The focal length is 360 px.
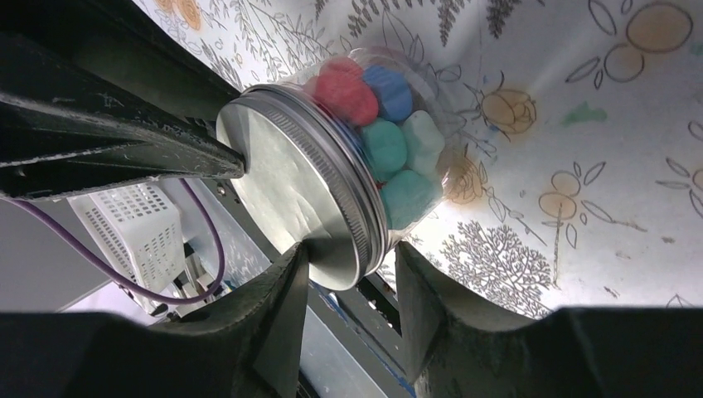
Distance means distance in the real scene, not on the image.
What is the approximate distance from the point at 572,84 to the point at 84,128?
14.9cm

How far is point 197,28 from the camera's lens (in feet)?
0.809

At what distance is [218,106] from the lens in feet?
0.475

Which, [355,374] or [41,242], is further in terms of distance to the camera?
[41,242]

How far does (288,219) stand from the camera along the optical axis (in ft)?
0.455

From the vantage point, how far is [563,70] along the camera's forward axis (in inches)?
4.14

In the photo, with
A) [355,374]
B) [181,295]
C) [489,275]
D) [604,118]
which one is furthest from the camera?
[181,295]

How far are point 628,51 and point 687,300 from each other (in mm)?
83

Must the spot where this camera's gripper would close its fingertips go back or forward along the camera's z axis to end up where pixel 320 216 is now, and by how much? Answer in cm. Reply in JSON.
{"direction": "back", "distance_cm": 3.0}

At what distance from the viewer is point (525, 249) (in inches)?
5.91

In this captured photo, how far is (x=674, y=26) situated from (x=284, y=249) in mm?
143

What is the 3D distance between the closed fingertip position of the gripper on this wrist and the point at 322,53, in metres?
0.095

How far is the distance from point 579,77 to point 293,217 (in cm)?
10.3

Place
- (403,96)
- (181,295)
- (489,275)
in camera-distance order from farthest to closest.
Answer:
(181,295)
(489,275)
(403,96)

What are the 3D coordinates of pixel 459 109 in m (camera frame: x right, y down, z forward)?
(0.040, -0.036, 0.137)

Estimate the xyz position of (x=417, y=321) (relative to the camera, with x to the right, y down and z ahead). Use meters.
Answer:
(0.016, 0.030, 0.092)

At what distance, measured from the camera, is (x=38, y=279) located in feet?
4.864

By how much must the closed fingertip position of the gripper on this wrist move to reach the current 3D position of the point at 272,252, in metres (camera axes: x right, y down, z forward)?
(-0.087, 0.034, 0.230)

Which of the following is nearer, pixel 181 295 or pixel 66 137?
pixel 66 137

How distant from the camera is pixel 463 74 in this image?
128 millimetres

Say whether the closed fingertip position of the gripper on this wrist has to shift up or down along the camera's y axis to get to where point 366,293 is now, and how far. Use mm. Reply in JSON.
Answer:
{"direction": "down", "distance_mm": 54}

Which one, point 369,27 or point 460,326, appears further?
point 369,27

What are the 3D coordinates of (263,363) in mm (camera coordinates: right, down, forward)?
(-18, 31, 69)

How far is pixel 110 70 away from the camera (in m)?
0.126

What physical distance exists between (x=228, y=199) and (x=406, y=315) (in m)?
0.322

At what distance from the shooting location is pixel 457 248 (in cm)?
18.0

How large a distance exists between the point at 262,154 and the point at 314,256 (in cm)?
4.3
